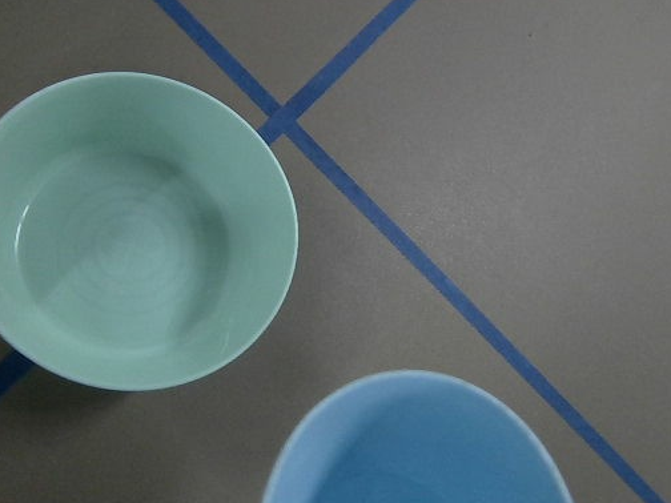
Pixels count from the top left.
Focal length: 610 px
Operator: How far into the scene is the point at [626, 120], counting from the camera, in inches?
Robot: about 16.8 in
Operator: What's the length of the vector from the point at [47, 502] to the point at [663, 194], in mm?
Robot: about 412 mm
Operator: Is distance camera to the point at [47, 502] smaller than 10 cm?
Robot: no
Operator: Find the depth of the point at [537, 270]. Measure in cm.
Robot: about 36.3 cm
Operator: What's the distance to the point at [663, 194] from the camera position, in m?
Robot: about 0.426 m
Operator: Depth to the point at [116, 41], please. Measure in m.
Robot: about 0.286 m
